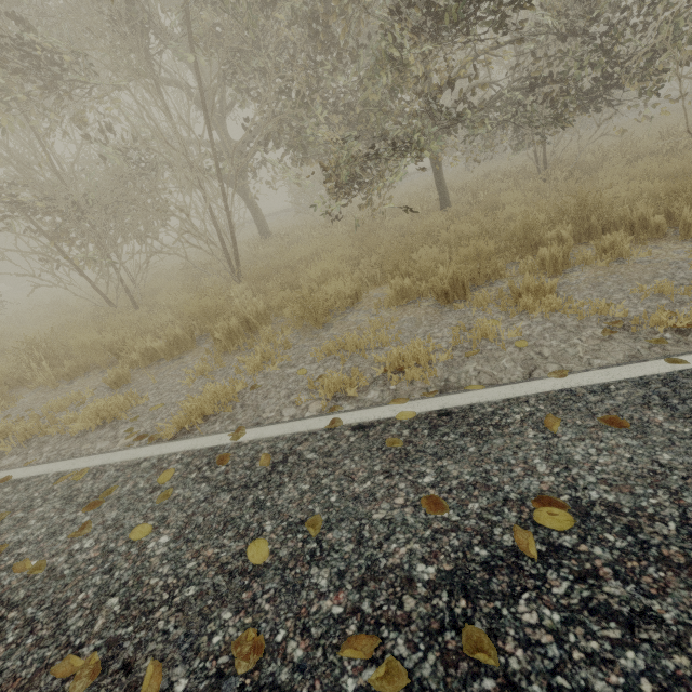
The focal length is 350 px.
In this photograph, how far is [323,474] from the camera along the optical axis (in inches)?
83.6

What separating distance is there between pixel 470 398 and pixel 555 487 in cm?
86

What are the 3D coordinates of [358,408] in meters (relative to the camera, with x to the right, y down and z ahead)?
(0.10, 0.51, 2.84)

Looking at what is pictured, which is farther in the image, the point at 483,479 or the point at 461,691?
the point at 483,479

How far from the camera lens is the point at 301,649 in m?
1.31

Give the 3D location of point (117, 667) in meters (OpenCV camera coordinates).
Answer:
(-0.94, 1.32, 1.42)

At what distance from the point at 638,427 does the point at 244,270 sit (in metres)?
8.67

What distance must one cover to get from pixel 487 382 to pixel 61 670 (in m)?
2.86

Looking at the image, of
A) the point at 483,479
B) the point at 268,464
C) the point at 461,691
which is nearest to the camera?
the point at 461,691

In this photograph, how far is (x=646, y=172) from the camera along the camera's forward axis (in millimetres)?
6422

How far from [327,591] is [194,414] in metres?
2.41

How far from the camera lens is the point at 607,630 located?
3.71 feet

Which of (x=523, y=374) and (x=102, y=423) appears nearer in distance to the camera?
(x=523, y=374)

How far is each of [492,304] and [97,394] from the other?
17.6ft

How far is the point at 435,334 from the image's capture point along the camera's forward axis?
148 inches

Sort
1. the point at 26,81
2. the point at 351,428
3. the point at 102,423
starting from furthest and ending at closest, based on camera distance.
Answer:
the point at 26,81
the point at 102,423
the point at 351,428

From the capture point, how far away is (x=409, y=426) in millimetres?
2332

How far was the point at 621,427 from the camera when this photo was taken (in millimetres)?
1839

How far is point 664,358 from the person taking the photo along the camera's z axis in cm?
231

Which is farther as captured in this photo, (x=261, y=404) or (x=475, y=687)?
(x=261, y=404)

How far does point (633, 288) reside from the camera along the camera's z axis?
3537mm

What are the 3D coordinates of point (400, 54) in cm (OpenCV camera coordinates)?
(84, -450, 534)
